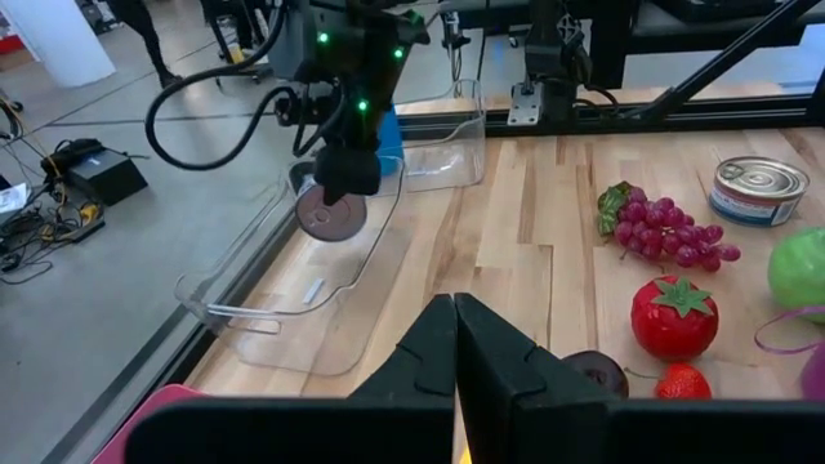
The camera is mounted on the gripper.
If the green apple were shoved to the right across the picture, would it head toward the edge or the middle?
The edge
To crop the red strawberry located at <683, 384> out of the photo while keeping the green apple, which edge should you trim from: top or bottom?
Bottom
Which way should the gripper drift, right or left, to steer clear of the green apple?
Left
Which side of the photo, bottom or top, should a crop start from so that the green apple disappears before the red strawberry located at <683, 384>?
Top
